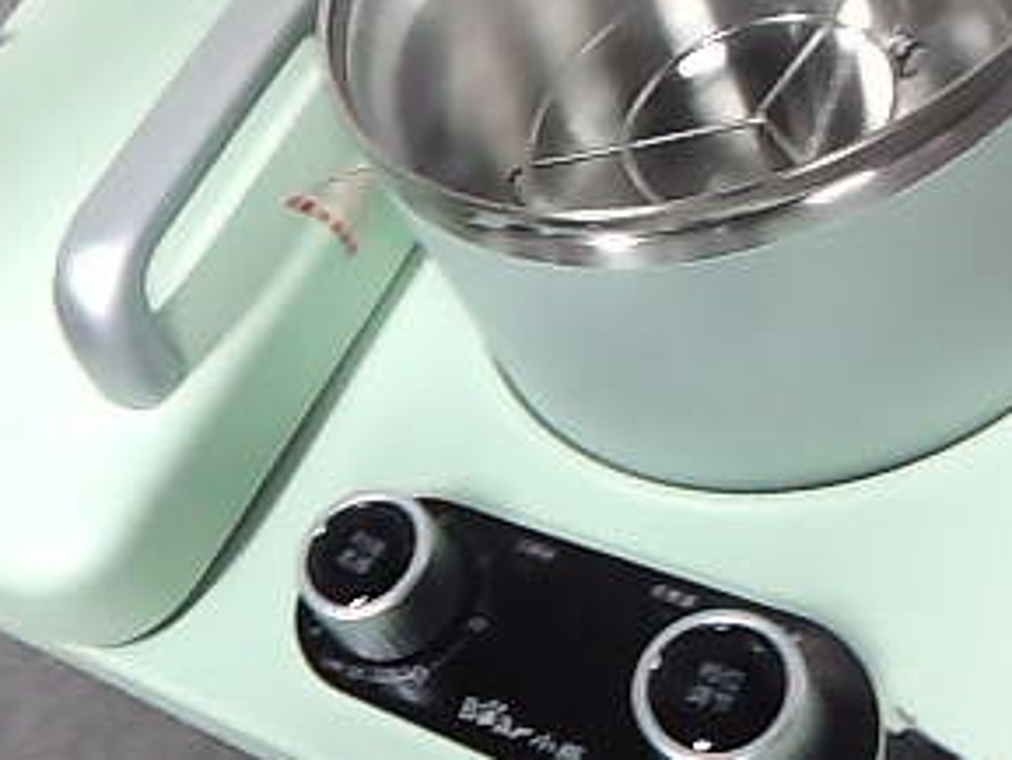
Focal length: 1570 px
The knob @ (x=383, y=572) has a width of 32 millimeters.
